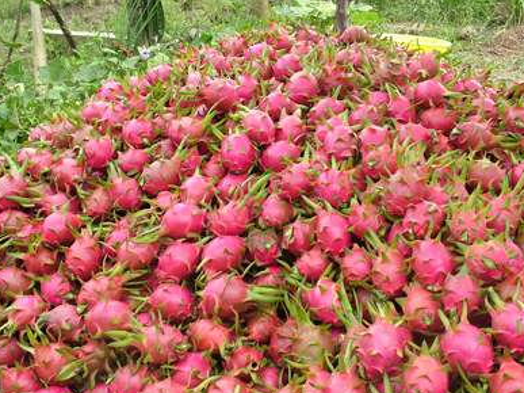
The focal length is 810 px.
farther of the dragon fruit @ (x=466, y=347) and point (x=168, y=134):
point (x=168, y=134)
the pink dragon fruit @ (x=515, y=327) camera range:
4.5 feet
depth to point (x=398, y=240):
4.8 feet
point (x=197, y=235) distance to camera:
5.0 feet
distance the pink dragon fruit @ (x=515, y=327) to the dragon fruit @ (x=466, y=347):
0.3 feet
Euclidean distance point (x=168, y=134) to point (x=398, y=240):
1.7 feet
